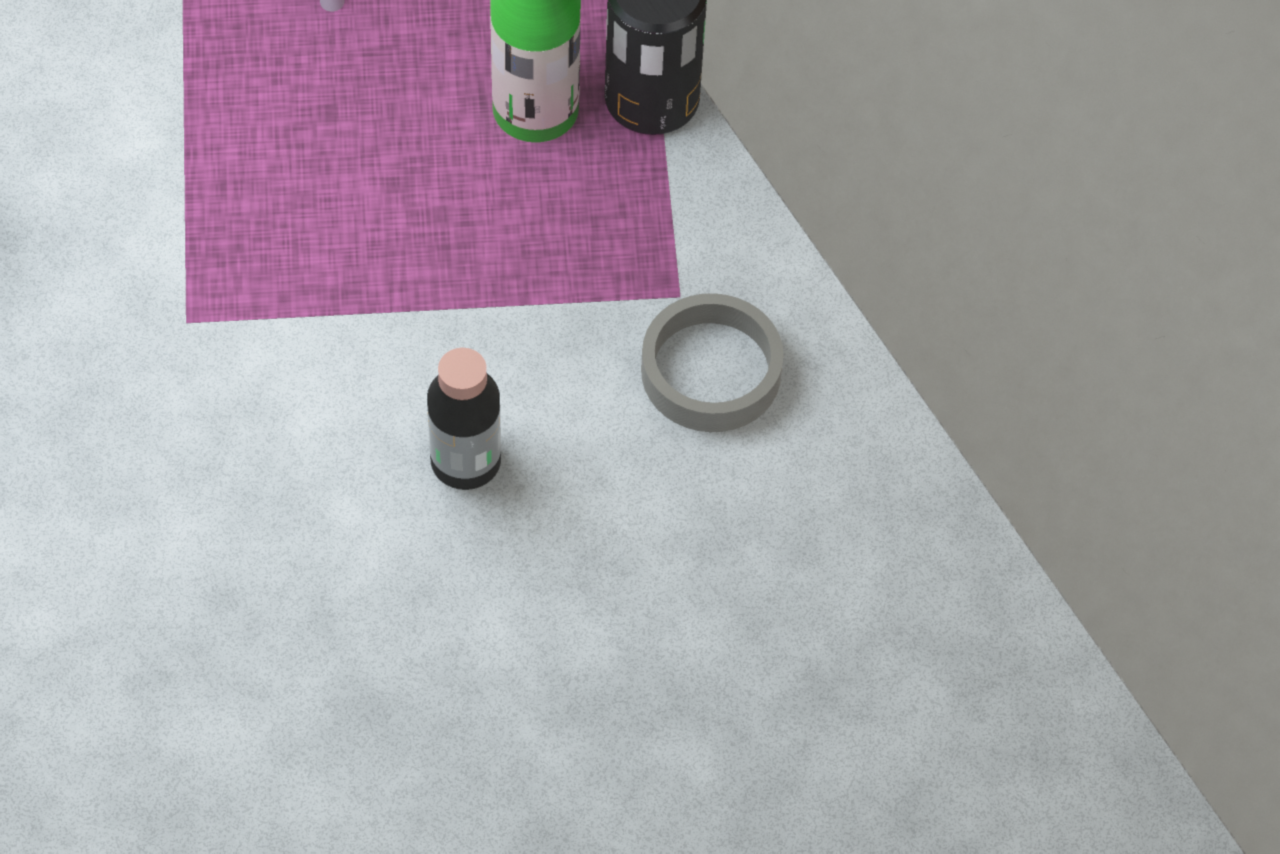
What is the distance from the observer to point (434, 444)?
2.064 m

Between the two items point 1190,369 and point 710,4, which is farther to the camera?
point 710,4

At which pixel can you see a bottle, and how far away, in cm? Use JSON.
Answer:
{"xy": [464, 421], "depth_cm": 202.5}

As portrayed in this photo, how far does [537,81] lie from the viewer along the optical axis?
2176mm

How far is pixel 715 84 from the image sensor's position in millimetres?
3049

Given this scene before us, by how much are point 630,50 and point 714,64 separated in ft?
2.972

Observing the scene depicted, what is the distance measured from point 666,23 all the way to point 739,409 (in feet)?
0.853

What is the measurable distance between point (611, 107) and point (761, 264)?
157 mm

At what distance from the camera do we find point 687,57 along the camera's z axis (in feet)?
7.133

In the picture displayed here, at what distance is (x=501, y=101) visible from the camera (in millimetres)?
2213

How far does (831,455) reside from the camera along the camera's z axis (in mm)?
2116

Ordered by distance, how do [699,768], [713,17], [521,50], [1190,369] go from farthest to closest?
[713,17] → [1190,369] → [521,50] → [699,768]

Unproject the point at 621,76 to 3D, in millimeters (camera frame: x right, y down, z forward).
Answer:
(-12, -236, 2194)

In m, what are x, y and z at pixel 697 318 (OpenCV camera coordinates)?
(0.038, -0.072, 2.158)

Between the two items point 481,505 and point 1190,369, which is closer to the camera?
point 481,505

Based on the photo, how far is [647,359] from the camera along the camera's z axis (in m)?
2.121

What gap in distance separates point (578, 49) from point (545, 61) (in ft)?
0.110

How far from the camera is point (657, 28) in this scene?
213.8 cm
